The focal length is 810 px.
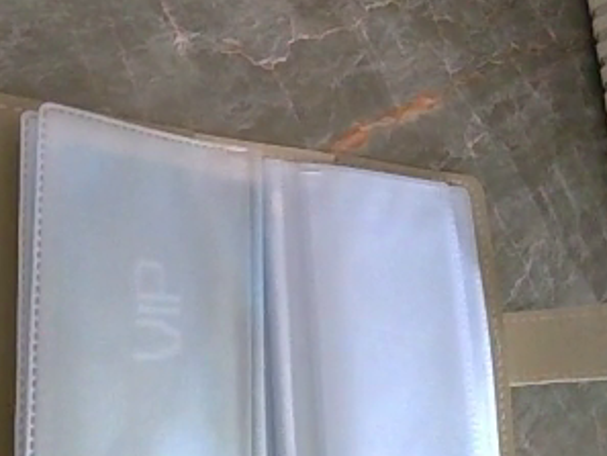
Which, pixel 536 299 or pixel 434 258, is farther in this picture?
pixel 536 299

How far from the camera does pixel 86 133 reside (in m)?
0.16

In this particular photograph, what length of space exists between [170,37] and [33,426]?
0.10 meters

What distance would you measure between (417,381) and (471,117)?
9.2cm

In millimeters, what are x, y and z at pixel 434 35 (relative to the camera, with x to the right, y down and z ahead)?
(41, -60, 254)

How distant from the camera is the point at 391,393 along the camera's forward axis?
0.20 m

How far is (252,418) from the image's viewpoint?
0.17 meters

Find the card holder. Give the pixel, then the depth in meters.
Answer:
[250, 365], 0.177 meters

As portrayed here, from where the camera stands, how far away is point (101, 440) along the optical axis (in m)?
0.15

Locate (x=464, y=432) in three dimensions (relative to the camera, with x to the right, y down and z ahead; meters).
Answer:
(0.042, 0.053, 0.213)

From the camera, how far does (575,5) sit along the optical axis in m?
0.31

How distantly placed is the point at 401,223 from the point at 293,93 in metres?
0.04

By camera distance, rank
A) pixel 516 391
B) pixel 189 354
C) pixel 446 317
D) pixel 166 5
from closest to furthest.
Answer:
pixel 189 354
pixel 166 5
pixel 446 317
pixel 516 391

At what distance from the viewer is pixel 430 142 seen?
24.2 centimetres

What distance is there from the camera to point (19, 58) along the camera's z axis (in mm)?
167

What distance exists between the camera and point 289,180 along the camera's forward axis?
0.642 ft

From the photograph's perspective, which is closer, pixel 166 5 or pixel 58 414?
pixel 58 414
